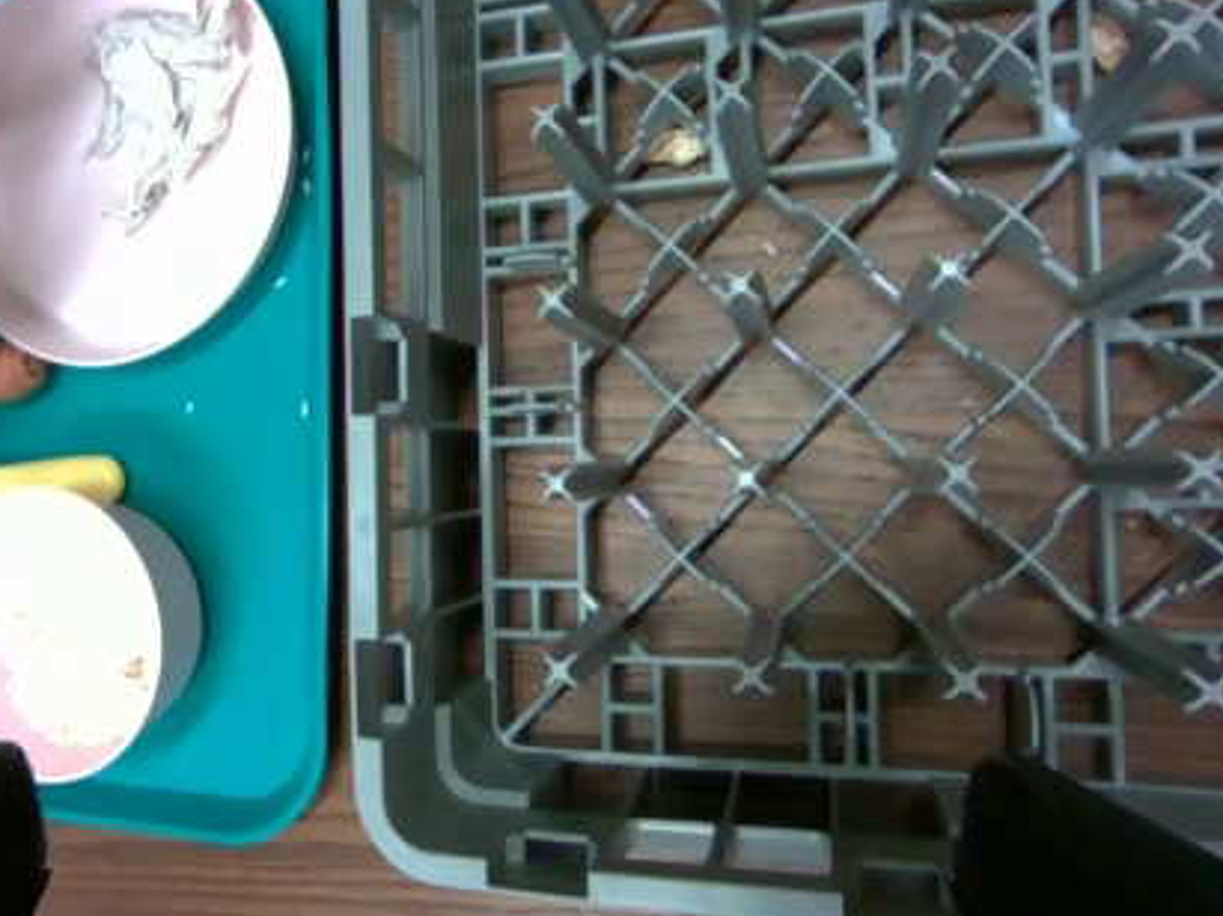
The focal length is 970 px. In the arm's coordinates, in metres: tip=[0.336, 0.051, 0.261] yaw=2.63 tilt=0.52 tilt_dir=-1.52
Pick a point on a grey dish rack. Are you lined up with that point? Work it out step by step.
Grey dish rack: at (787, 831)
Going straight down, the gripper lands at: (717, 549)
Offset right in the image ≈ 0.025 m
Offset up in the image ≈ -0.074 m
Image right, in the arm's axes = (cos(yaw), sin(yaw)) = (cos(2.63), sin(2.63)) = (-0.872, 0.490)
Image up, in the arm's axes = (-sin(yaw), cos(yaw)) = (-0.490, -0.872)
Move = offset right × image right + offset up × image up = 0.025 × (-0.872, 0.490) + (-0.074) × (-0.490, -0.872) = (0.014, 0.077) m
Goal = tip + move = (0.336, 0.051) + (0.014, 0.077) = (0.350, 0.128) m
Distance to move = √(0.014² + 0.077²) = 0.078 m
Lined up (within 0.02 m)? 0.078 ≥ 0.02, so no
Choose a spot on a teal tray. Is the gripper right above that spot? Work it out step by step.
Teal tray: at (212, 417)
Going straight down, the gripper lands at: (717, 549)
Offset right in the image ≈ -0.212 m
Offset up in the image ≈ 0.049 m
Image right, in the arm's axes = (cos(yaw), sin(yaw)) = (cos(2.63), sin(2.63)) = (-0.872, 0.490)
Image up, in the arm's axes = (-sin(yaw), cos(yaw)) = (-0.490, -0.872)
Move = offset right × image right + offset up × image up = -0.212 × (-0.872, 0.490) + 0.049 × (-0.490, -0.872) = (0.161, -0.147) m
Goal = tip + move = (0.336, 0.051) + (0.161, -0.147) = (0.497, -0.096) m
Distance to move = √(0.161² + (-0.147)²) = 0.218 m
Lined up (within 0.02 m)? 0.218 ≥ 0.02, so no
